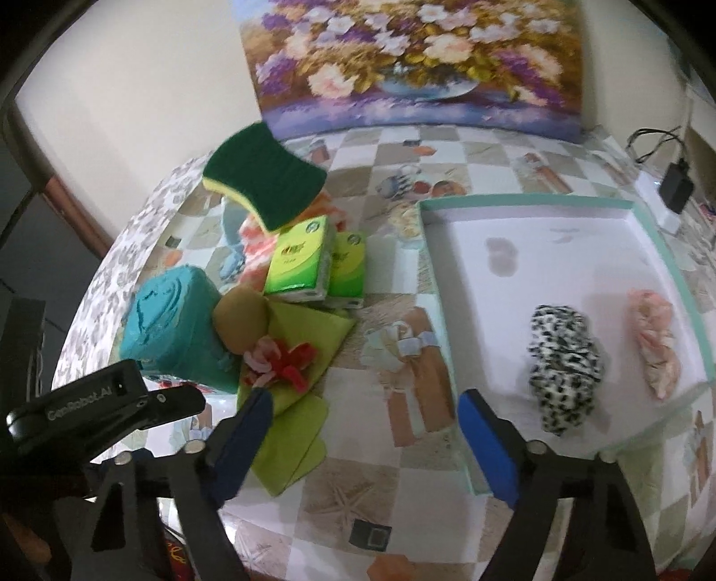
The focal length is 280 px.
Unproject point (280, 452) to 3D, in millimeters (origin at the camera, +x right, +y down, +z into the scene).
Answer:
(-58, 97, 170)

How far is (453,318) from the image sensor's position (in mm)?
195

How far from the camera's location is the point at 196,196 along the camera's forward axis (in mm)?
357

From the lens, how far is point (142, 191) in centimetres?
66.0

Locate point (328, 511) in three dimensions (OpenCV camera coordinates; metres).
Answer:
(-0.022, 0.129, 0.146)

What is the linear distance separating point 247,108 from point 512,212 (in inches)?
23.01

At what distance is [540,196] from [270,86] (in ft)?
1.538

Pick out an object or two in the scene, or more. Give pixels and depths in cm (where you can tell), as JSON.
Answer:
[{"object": "leopard-print scrunchie", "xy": [564, 353], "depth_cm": 14.5}, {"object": "white tray", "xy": [528, 201], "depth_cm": 21.4}, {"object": "pink scrunchie", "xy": [656, 344]}, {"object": "yellow-green sponge", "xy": [264, 190], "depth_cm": 19.2}]

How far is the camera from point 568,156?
27.6 cm

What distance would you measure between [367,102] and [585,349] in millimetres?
457

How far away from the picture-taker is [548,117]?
0.288 m

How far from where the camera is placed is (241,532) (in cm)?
13.9

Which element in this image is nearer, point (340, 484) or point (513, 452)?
point (513, 452)

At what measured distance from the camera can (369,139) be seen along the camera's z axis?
36.1 cm

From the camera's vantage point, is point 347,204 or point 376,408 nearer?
point 376,408

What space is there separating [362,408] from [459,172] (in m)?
0.281

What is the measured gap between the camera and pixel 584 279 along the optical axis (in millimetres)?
186
